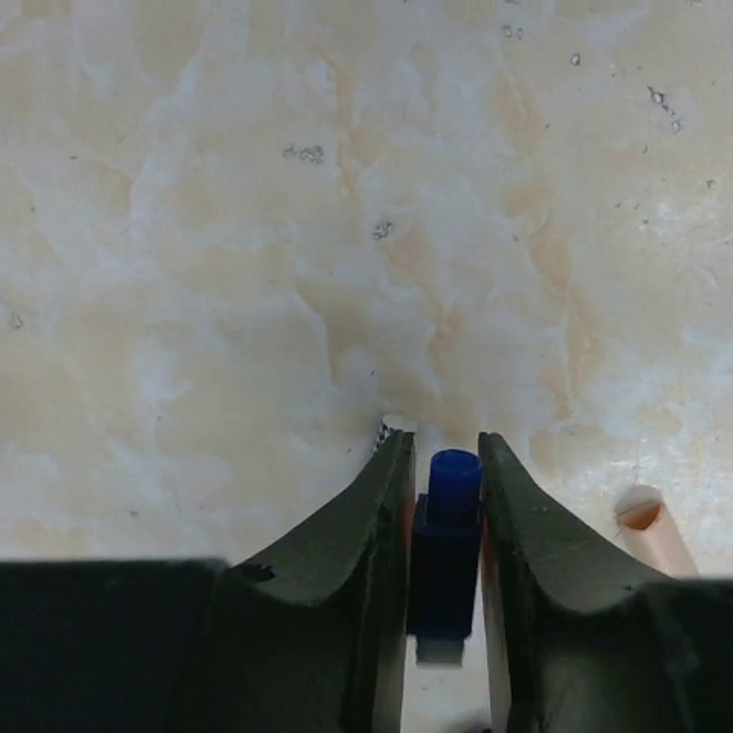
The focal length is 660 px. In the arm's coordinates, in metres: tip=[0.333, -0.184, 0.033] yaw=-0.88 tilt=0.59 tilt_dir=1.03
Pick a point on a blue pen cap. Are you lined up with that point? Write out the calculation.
Blue pen cap: at (451, 527)
Where the gripper would land: (465, 415)
Offset right in the picture ≈ 0.009 m, ignoring height (the point only appears left of the landing spot because of the viewpoint)
Offset up in the picture ≈ 0.003 m
Picture right, in the arm's axes = (cos(yaw), sin(yaw)) = (cos(-0.88), sin(-0.88)) = (0.637, -0.771)
Picture up, in the arm's axes = (-sin(yaw), cos(yaw)) = (0.771, 0.637)
Move = offset right × picture right + offset up × picture up = 0.009 × (0.637, -0.771) + 0.003 × (0.771, 0.637) = (0.008, -0.005) m
Goal = tip + move = (0.333, -0.184) + (0.008, -0.005) = (0.341, -0.189) m
Distance to move = √(0.008² + (-0.005)²) = 0.009 m
Lined up (within 0.02 m)? 0.009 < 0.02, so yes
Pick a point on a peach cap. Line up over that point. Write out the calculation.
Peach cap: at (651, 527)
Where the gripper would land: (465, 415)
Offset right in the picture ≈ 0.048 m
Offset up in the picture ≈ -0.022 m
Picture right, in the arm's axes = (cos(yaw), sin(yaw)) = (cos(-0.88), sin(-0.88)) = (0.637, -0.771)
Picture up, in the arm's axes = (-sin(yaw), cos(yaw)) = (0.771, 0.637)
Move = offset right × picture right + offset up × picture up = 0.048 × (0.637, -0.771) + (-0.022) × (0.771, 0.637) = (0.014, -0.051) m
Goal = tip + move = (0.333, -0.184) + (0.014, -0.051) = (0.347, -0.235) m
Distance to move = √(0.014² + (-0.051)²) = 0.053 m
Lined up to begin with (within 0.02 m)? 0.053 ≥ 0.02, so no
